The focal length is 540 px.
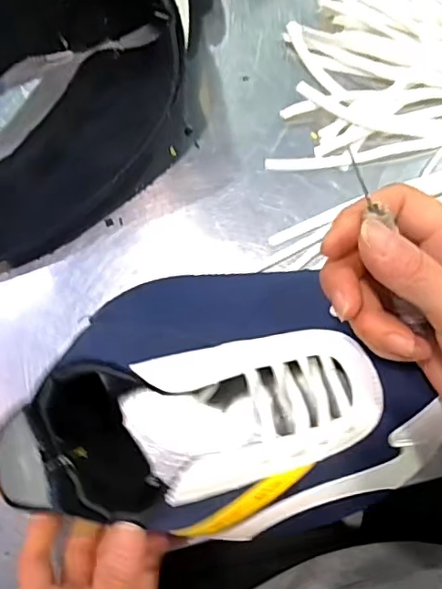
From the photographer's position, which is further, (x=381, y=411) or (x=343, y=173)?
(x=343, y=173)

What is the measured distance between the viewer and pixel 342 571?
371 millimetres

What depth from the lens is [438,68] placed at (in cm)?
35.3

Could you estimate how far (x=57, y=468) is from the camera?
0.271m

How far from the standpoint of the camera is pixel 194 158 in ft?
1.217

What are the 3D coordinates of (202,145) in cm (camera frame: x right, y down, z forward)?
(-1.2, -9.1, 37.1)

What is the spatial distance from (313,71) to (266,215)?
0.306 ft

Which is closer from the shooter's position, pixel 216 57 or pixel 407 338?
pixel 407 338

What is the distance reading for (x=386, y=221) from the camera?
239 mm

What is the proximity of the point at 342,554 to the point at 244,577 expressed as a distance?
0.089m

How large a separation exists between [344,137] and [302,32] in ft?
0.228

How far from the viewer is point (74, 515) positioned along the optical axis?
261mm

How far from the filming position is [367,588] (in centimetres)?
35.0

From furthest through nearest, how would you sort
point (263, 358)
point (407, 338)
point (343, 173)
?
1. point (343, 173)
2. point (263, 358)
3. point (407, 338)

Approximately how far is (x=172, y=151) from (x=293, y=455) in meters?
0.213

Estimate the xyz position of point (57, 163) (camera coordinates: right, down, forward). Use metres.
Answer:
(-0.104, -0.079, 0.368)

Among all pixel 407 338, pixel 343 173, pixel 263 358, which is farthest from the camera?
pixel 343 173

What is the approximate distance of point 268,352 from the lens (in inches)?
11.12

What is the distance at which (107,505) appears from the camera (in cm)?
26.8

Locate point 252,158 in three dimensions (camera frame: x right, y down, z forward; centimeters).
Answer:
(2.0, -8.2, 36.5)

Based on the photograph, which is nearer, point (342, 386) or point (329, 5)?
point (342, 386)

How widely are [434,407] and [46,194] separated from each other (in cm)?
27.0

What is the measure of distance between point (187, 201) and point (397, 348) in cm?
17.4
